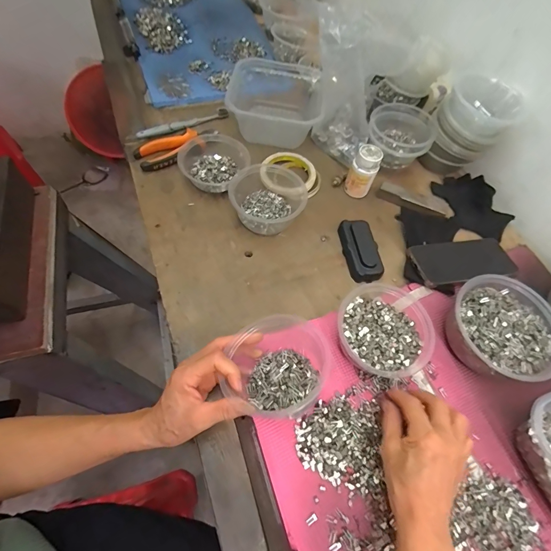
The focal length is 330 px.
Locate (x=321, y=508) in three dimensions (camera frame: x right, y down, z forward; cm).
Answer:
(4.8, 24.5, 34.9)

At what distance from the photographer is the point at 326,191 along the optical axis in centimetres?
58.7

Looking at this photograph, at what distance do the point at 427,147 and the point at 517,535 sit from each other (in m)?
0.55

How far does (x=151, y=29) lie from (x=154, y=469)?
1.12m

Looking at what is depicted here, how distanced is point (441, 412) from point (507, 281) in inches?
8.04

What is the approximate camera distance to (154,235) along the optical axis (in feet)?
1.67

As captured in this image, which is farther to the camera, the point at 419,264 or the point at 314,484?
the point at 419,264

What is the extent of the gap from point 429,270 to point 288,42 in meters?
0.59

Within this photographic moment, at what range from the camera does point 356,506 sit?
35.1cm

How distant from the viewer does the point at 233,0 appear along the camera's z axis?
0.79 m

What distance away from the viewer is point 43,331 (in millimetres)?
454

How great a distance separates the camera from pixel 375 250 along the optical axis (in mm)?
517

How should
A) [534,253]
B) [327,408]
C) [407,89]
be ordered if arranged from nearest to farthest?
[327,408] → [534,253] → [407,89]

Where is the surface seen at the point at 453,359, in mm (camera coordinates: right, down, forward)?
(242, 114, 449)

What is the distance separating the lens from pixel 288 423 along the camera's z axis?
383 mm

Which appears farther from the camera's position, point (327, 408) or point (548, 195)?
point (548, 195)

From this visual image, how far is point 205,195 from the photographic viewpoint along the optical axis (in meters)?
0.55

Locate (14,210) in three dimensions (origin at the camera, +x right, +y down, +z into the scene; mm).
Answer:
(-431, -107, 548)

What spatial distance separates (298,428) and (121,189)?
52.03 inches

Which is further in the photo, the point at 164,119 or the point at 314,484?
the point at 164,119

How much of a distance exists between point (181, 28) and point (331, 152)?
1.517 feet

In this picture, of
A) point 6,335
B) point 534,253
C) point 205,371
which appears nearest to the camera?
point 205,371

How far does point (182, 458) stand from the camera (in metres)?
0.97
